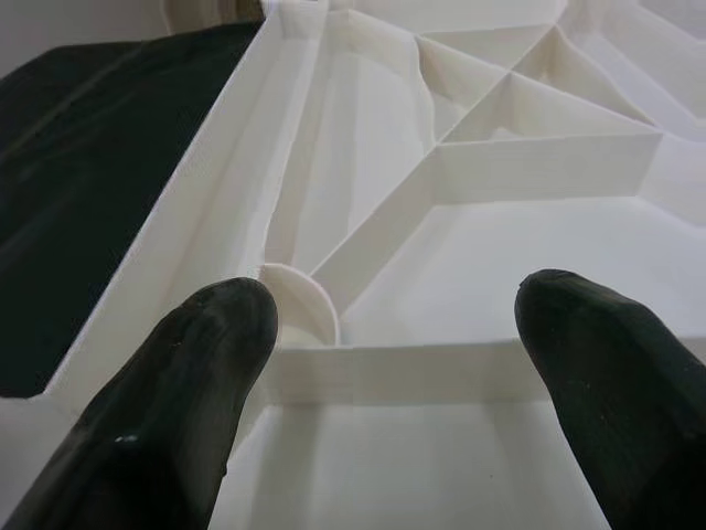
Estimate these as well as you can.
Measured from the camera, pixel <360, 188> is twenty centimetres away.
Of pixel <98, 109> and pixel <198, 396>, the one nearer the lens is pixel <198, 396>.
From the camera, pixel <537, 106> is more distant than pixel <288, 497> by twelve centimetres.
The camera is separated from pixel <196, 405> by six centimetres.
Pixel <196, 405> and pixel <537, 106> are twenty-three centimetres apart.
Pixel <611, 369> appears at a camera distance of seven centimetres.
